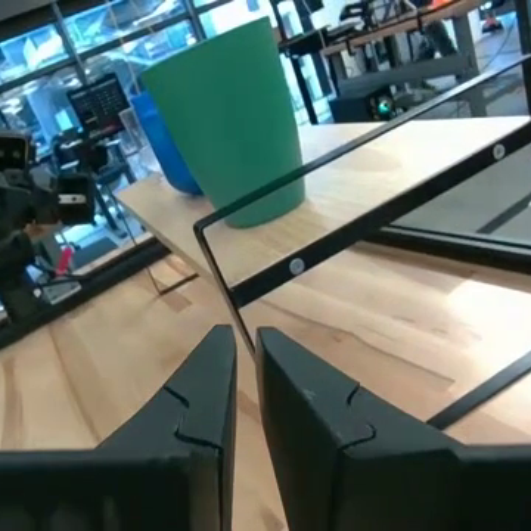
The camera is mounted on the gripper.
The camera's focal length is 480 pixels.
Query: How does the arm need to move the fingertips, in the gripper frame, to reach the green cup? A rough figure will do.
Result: 1 centimeter to the left, 5 centimeters up, 16 centimeters forward
